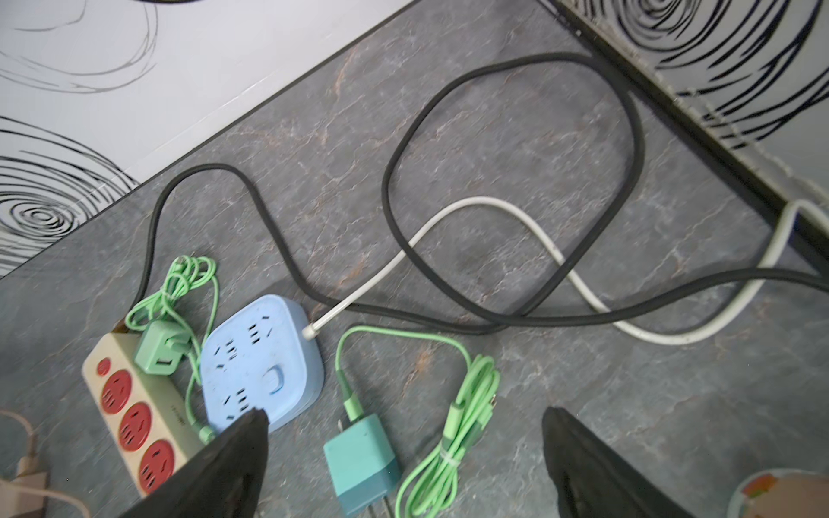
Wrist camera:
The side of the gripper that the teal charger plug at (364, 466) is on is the left.
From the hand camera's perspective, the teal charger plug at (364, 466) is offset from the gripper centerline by 4.7in down.
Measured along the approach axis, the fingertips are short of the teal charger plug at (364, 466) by 2.2in.
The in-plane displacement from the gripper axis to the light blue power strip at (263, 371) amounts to 4.6in left and 3.8in down.
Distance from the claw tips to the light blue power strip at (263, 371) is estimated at 7.4in.
